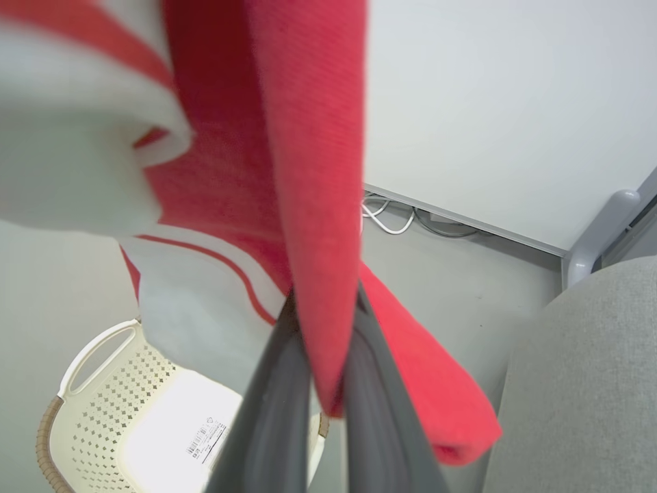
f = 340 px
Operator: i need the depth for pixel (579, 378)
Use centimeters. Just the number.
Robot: 28.5
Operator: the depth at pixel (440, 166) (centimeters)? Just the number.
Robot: 67.7
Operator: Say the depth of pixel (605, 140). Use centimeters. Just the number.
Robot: 51.0
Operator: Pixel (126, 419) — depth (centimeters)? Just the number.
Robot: 47.8
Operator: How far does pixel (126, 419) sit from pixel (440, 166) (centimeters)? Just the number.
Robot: 69.4
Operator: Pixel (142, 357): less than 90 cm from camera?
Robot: yes
